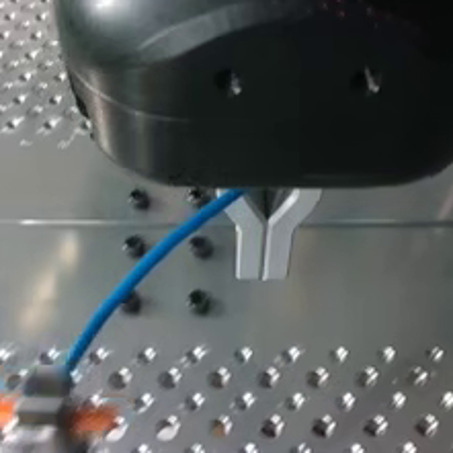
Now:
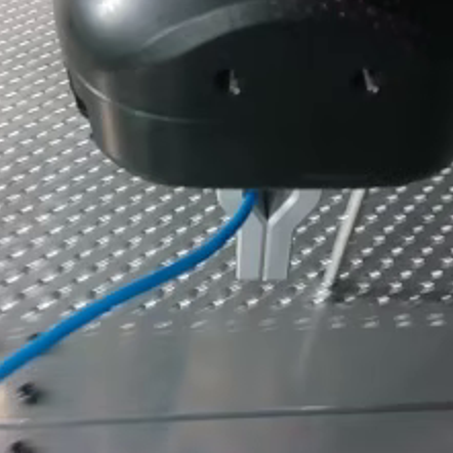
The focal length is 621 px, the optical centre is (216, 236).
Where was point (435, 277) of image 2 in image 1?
out of view
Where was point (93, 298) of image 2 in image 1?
hidden
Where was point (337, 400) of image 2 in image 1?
out of view
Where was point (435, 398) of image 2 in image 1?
out of view
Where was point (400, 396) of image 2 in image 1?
out of view
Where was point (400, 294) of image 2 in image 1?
out of view
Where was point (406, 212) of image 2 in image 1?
out of view
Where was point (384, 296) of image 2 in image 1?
out of view
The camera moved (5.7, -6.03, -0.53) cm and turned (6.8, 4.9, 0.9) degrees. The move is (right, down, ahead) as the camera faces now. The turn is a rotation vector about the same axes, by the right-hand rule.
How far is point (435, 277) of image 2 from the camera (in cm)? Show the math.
In image 1: out of view, so can't triangulate
Depth ≈ 39.0 cm
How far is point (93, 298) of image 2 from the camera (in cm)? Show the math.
In image 1: hidden, so can't triangulate
Depth ≈ 36.0 cm
